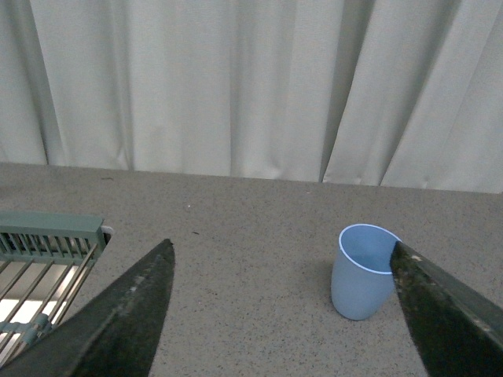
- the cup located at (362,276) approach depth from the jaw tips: 0.17 m
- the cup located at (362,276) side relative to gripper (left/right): right
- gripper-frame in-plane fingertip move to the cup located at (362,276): 0.11 m right, 0.18 m down
